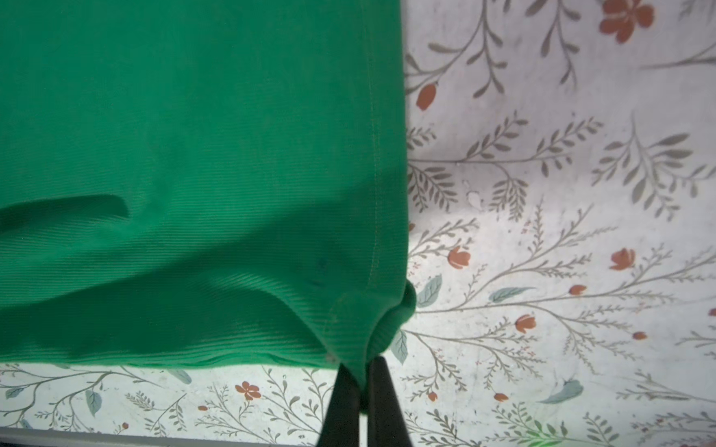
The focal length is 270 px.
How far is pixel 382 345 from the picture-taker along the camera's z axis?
0.106 metres

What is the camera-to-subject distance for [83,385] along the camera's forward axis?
236mm

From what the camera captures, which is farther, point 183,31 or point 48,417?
point 48,417

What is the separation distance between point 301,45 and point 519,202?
12.2 cm

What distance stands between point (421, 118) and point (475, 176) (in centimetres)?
3.7

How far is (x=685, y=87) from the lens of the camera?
107 mm

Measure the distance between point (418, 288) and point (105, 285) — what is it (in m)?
0.175

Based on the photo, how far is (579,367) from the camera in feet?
0.534

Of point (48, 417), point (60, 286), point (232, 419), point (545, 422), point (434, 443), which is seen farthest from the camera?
point (48, 417)

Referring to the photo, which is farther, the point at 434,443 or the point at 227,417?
the point at 227,417

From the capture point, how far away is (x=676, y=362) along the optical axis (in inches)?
6.01

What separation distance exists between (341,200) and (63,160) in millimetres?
142

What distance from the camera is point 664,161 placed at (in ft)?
0.386

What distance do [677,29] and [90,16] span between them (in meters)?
0.242

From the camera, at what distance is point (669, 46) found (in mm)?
103

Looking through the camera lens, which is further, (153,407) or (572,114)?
(153,407)

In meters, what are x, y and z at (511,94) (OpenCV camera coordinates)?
(0.068, -0.053, 0.117)

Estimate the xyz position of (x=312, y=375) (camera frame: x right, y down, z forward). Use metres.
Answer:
(-0.032, 0.100, 0.195)

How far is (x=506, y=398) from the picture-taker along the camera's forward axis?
179 mm

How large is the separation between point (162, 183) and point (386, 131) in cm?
11.2

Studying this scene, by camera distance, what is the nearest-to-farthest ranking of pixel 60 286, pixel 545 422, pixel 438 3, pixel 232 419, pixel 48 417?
1. pixel 438 3
2. pixel 60 286
3. pixel 545 422
4. pixel 232 419
5. pixel 48 417

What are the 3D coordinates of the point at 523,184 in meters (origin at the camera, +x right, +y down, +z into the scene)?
(0.081, -0.018, 0.130)

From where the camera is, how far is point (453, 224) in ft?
0.465
